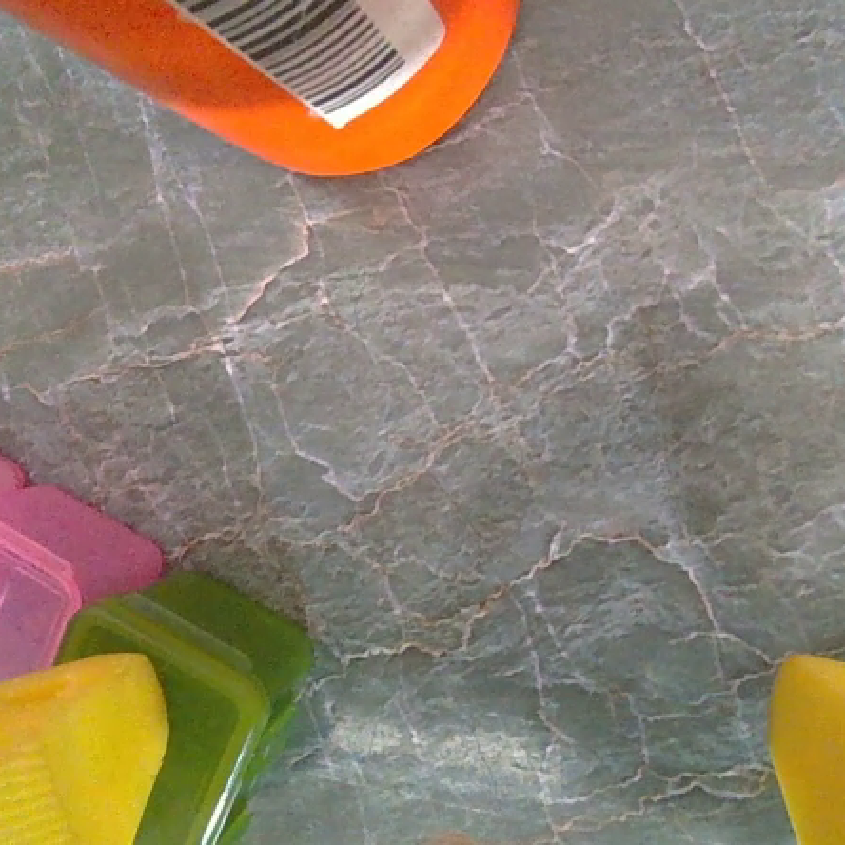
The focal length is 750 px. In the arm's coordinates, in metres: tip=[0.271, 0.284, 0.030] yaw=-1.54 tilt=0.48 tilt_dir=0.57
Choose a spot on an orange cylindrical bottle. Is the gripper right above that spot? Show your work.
Orange cylindrical bottle: pixel (286, 40)
Where the gripper would land: (492, 650)
Gap right in the picture ≈ -0.010 m
Gap up in the picture ≈ 0.070 m
Picture right, in the arm's axes = (cos(yaw), sin(yaw)) = (cos(-1.54), sin(-1.54)) = (0.031, -1.000)
Picture up, in the arm's axes = (-sin(yaw), cos(yaw)) = (1.000, 0.031)
Move = gap right × picture right + gap up × picture up = -0.010 × (0.031, -1.000) + 0.070 × (1.000, 0.031) = (0.070, 0.012) m
Goal = tip + move = (0.271, 0.284) + (0.070, 0.012) = (0.341, 0.296) m
Distance to move = √(0.070² + 0.012²) = 0.071 m
Lined up (within 0.02 m)? 0.071 ≥ 0.02, so no
